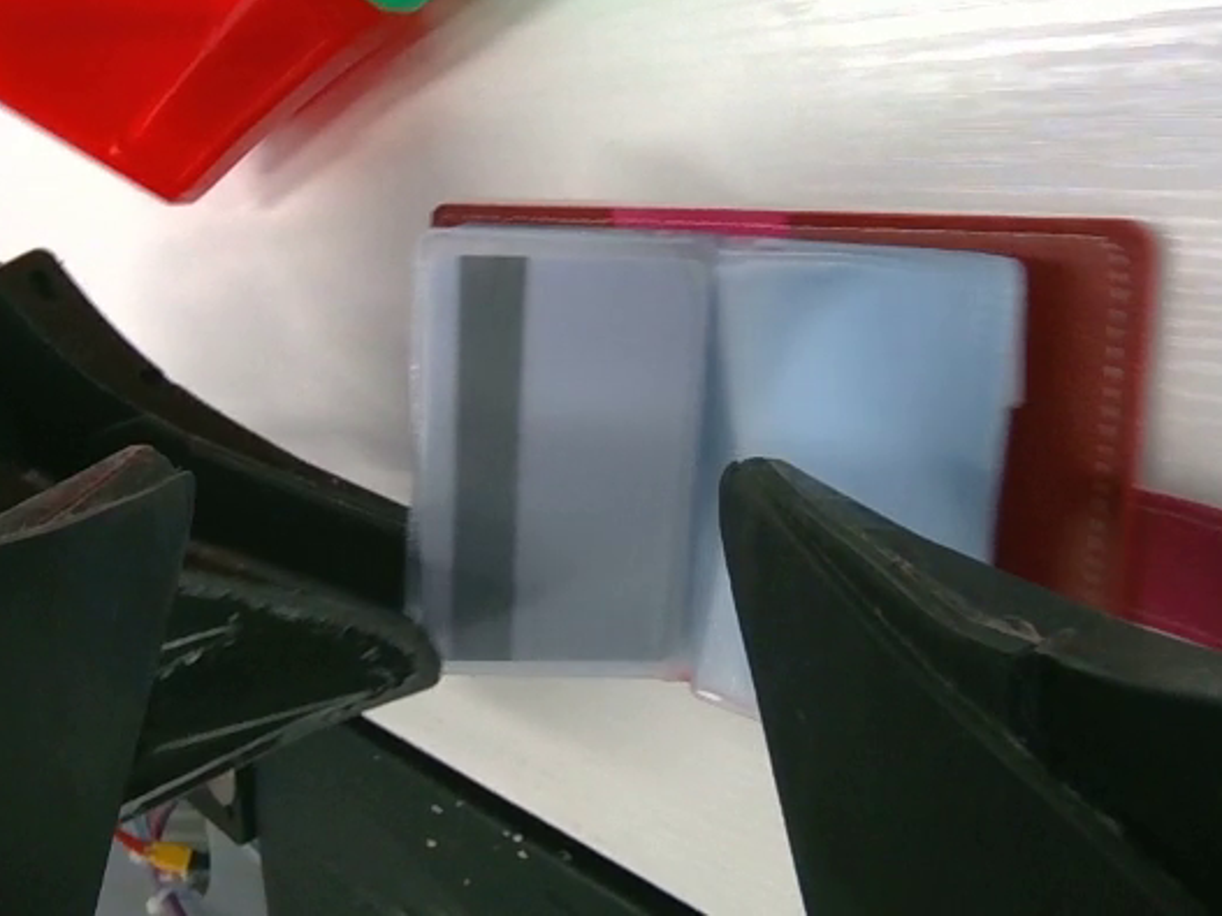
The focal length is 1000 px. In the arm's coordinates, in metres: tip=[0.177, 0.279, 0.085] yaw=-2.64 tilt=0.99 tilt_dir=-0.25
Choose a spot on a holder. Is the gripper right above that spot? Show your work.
Holder: pixel (455, 529)
Spot straight below the gripper: (716, 389)
Offset right in the image ~ -0.035 m
Offset up in the image ~ -0.030 m
Image right, in the arm's axes = (cos(yaw), sin(yaw)) = (cos(-2.64), sin(-2.64)) = (-0.877, -0.481)
Image up, in the arm's axes = (-sin(yaw), cos(yaw)) = (0.481, -0.877)
Move = offset right * image right + offset up * image up = -0.035 * (-0.877, -0.481) + (-0.030) * (0.481, -0.877) = (0.016, 0.043) m
Target = tip + move = (0.177, 0.279) + (0.016, 0.043) = (0.193, 0.322) m
Length of the move = sqrt(0.016**2 + 0.043**2) = 0.046 m
Lined up (within 0.02 m)? 0.046 >= 0.02, so no
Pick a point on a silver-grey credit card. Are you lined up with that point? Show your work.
Silver-grey credit card: pixel (566, 464)
Spot straight below the gripper: (716, 389)
Offset right in the image ~ -0.020 m
Offset up in the image ~ -0.016 m
Image right, in the arm's axes = (cos(yaw), sin(yaw)) = (cos(-2.64), sin(-2.64)) = (-0.877, -0.481)
Image up, in the arm's axes = (-sin(yaw), cos(yaw)) = (0.481, -0.877)
Move = offset right * image right + offset up * image up = -0.020 * (-0.877, -0.481) + (-0.016) * (0.481, -0.877) = (0.010, 0.024) m
Target = tip + move = (0.177, 0.279) + (0.010, 0.024) = (0.187, 0.303) m
Length of the move = sqrt(0.010**2 + 0.024**2) = 0.026 m
Lined up (within 0.02 m)? 0.026 >= 0.02, so no
